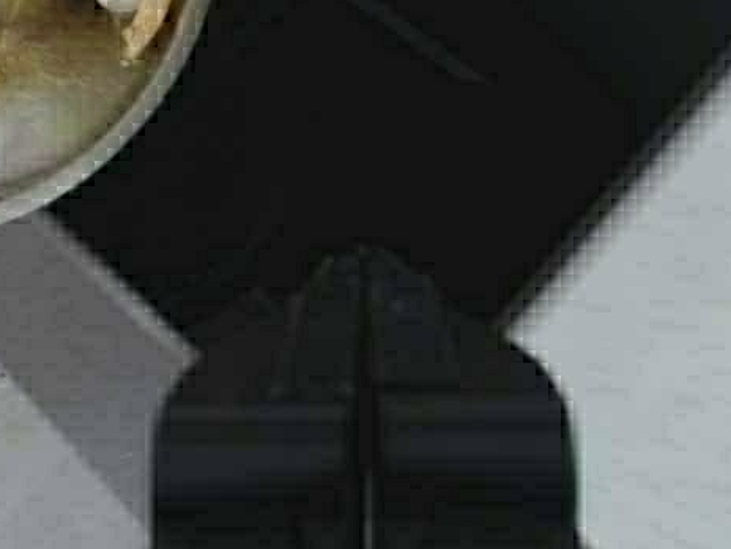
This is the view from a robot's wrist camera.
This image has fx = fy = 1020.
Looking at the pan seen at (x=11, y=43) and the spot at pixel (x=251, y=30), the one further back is the spot at pixel (x=251, y=30).
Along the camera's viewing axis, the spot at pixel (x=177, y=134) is 18.0 inches out.
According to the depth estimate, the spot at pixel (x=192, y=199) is 17.6 inches from the camera.
